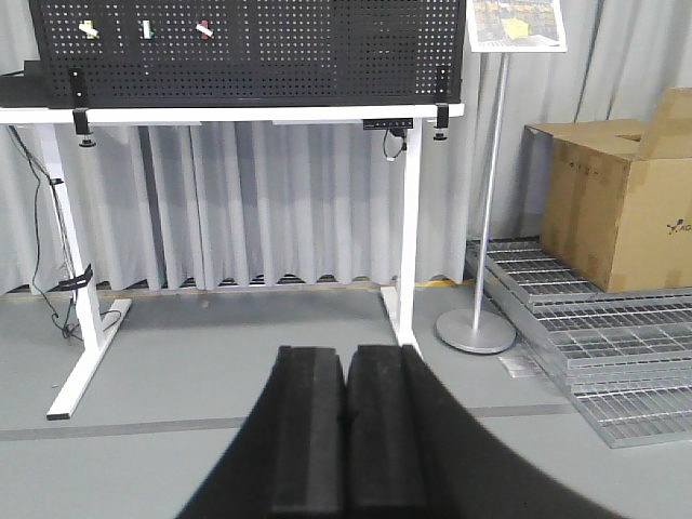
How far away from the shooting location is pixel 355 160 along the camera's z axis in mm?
2083

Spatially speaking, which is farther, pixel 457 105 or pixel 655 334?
pixel 655 334

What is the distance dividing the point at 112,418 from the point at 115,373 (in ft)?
0.758

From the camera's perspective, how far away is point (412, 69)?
132.7 cm

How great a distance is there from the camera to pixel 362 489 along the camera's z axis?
0.253ft

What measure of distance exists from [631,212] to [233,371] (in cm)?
133.2

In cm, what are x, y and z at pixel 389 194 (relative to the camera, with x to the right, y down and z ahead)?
(17.2, -19.1, 212.1)

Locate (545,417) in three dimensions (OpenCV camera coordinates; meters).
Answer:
(0.559, 0.494, 1.525)

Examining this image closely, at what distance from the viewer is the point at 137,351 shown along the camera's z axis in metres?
1.826

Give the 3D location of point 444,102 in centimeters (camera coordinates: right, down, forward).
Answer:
(24.8, -35.4, 135.9)

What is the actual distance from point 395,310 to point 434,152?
627mm

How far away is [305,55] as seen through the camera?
1.286 metres

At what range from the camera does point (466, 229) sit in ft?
7.231

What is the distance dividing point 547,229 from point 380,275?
68.5cm

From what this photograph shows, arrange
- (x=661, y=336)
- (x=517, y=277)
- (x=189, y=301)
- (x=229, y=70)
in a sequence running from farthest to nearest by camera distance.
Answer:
(x=189, y=301), (x=517, y=277), (x=661, y=336), (x=229, y=70)

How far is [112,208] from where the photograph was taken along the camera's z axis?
6.777 ft

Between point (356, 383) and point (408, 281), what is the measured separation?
1717 mm

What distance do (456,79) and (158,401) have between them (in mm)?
1223

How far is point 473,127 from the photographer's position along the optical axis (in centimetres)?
205.2

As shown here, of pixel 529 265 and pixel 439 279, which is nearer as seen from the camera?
pixel 529 265

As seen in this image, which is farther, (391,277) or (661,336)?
(391,277)

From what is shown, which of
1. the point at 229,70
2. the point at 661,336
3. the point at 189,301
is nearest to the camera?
the point at 229,70

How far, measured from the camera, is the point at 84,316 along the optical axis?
172.7cm
